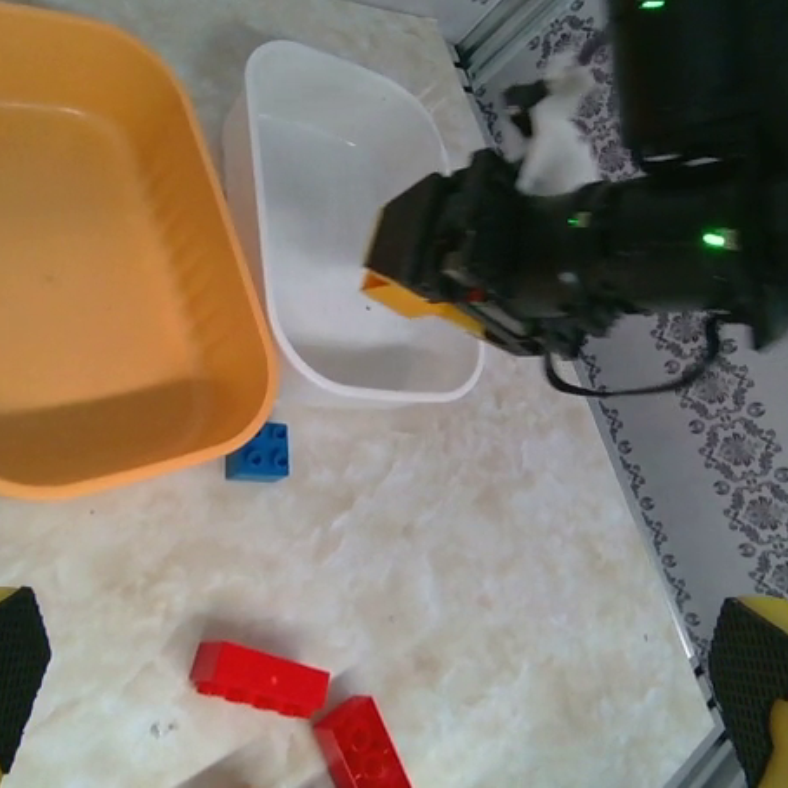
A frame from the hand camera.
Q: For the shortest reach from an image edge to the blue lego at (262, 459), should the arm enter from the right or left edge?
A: left
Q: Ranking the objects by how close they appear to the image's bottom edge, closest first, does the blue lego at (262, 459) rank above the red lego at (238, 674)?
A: no
